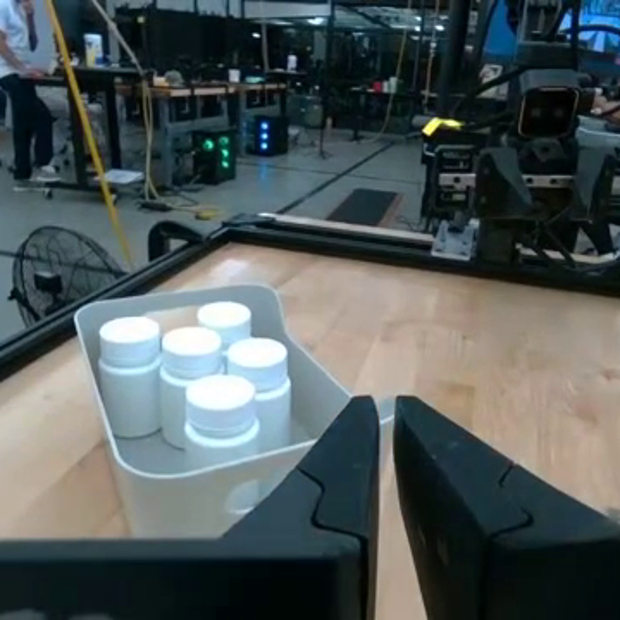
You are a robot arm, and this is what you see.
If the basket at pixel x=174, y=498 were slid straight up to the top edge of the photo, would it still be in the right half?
no
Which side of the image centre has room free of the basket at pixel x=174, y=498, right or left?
right
